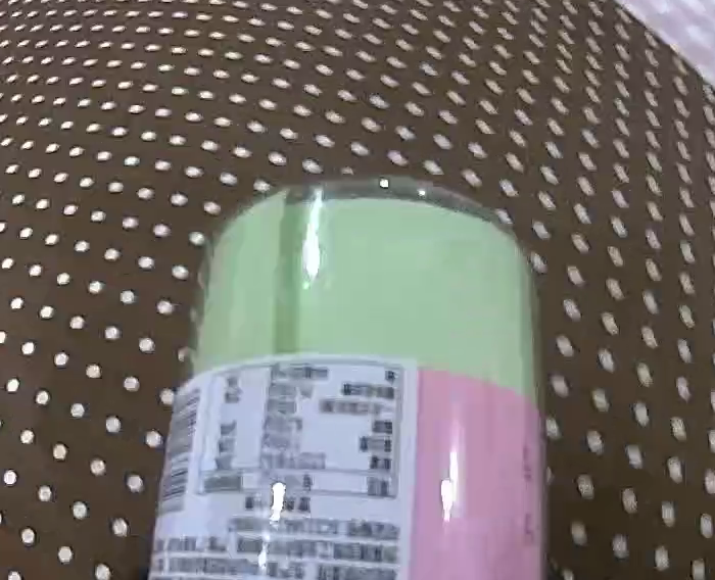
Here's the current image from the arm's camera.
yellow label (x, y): not in view
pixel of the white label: (346, 551)
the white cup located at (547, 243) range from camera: white cup not found
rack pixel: rack not found
